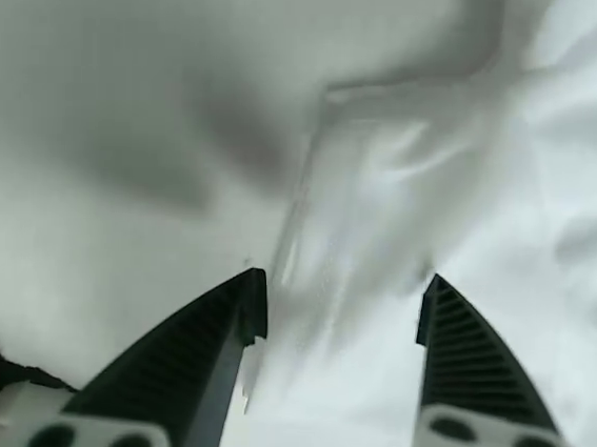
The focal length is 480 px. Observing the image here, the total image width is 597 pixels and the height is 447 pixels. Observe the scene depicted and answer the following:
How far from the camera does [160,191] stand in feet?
0.452

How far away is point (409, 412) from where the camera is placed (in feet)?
0.601

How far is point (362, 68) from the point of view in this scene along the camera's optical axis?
120 millimetres

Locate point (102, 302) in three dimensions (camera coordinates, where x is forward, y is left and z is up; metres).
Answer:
(0.158, 0.066, -0.026)

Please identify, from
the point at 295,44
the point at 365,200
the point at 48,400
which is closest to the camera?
the point at 295,44

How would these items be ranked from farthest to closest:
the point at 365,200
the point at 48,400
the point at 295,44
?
the point at 48,400 > the point at 365,200 > the point at 295,44

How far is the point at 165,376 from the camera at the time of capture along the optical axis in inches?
3.58

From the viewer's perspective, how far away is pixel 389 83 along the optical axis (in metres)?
0.122

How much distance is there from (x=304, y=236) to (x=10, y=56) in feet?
0.304

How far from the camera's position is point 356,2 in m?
0.112

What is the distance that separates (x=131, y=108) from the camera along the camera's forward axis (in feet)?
0.411

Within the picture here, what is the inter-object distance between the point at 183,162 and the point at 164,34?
0.112ft

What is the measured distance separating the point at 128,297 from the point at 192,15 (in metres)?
0.092

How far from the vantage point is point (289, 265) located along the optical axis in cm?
15.0

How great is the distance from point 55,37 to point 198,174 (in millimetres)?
49

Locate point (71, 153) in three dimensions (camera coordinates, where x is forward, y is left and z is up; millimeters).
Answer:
(132, 64, 20)

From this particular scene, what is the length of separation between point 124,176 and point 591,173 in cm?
12.9

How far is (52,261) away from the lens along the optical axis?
15.0 cm

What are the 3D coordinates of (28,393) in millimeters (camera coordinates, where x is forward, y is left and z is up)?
(174, 99, -63)

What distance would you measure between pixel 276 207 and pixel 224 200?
1.5cm

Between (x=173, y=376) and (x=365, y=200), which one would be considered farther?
(x=365, y=200)

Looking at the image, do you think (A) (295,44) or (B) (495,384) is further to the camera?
(A) (295,44)

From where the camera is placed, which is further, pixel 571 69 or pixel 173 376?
pixel 571 69
